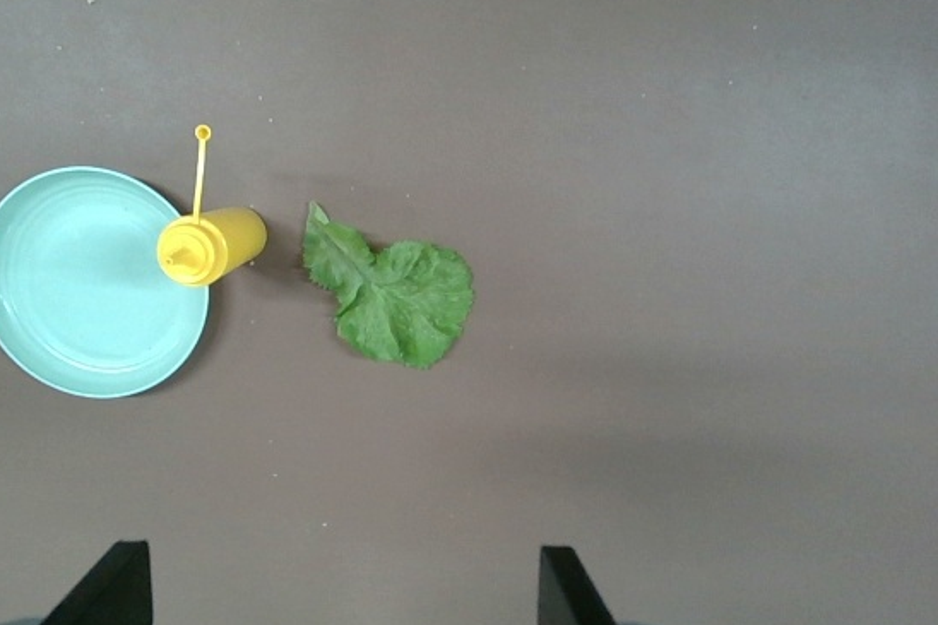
The yellow squeeze bottle seen at 213,244 would linger in the frame longest under a pan in which direction, left or right?
Left
Would it be wrong to deny that the yellow squeeze bottle seen at 213,244 is to the left of the lettuce leaf, from the camera's perspective?
Yes
